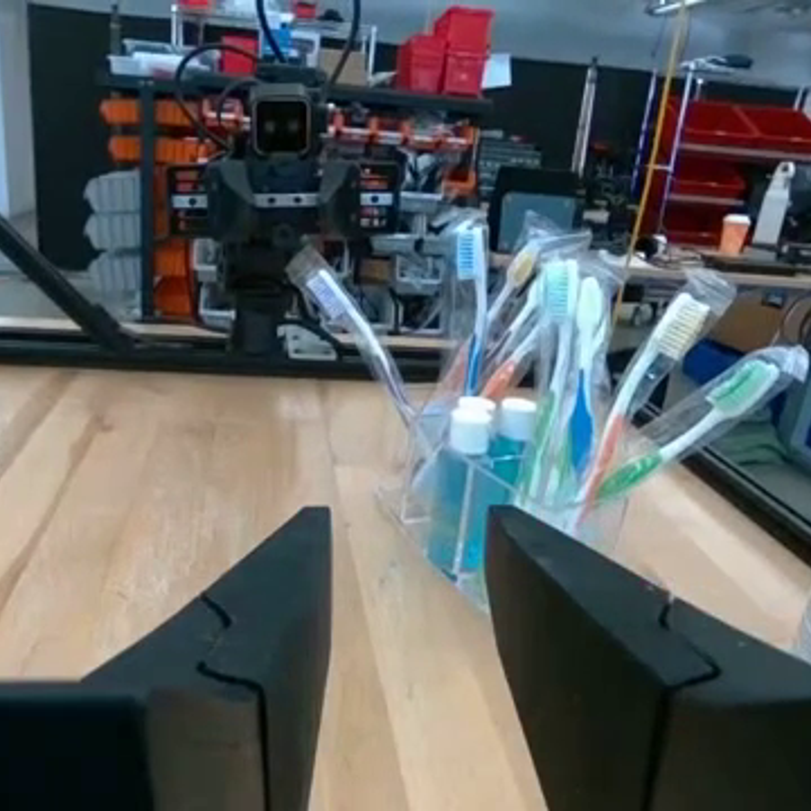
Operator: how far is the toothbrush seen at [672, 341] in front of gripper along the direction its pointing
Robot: The approach depth from the fingertips to the toothbrush seen at [672, 341] is about 23.9cm.
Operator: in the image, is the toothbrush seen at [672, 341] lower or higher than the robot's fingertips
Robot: The toothbrush seen at [672, 341] is higher in the image.
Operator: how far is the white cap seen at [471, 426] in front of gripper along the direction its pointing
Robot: The approach depth from the fingertips to the white cap seen at [471, 426] is about 28.0cm.
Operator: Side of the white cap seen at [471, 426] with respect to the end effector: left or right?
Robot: In this image, the white cap seen at [471, 426] sits on the gripper's right.
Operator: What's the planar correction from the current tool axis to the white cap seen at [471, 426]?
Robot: To line the gripper up with the white cap seen at [471, 426] in its own frame, it should move 6.4cm right and 9.6cm down.
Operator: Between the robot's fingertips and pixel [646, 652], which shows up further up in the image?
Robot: In the image, the robot's fingertips appear further up.
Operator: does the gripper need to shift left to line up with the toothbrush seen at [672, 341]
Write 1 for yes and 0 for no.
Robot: 0
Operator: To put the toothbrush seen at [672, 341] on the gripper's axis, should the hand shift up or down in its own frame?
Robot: For pointing at the toothbrush seen at [672, 341], the required vertical shift in the gripper frame is down.
